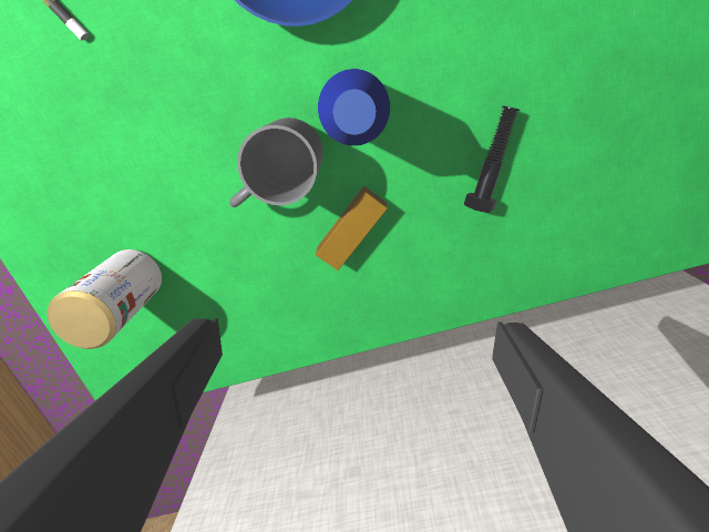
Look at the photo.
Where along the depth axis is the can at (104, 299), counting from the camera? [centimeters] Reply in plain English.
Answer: Roughly 42.3 cm.
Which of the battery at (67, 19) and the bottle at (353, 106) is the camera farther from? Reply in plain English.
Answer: Farther: the battery
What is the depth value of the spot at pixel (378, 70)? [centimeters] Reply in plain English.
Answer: Close to 44.9 cm.
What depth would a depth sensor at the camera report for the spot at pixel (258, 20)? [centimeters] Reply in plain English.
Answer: I'd say 43.0 cm.
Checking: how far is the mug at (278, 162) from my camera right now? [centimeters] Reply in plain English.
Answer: Its depth is about 48.1 cm.
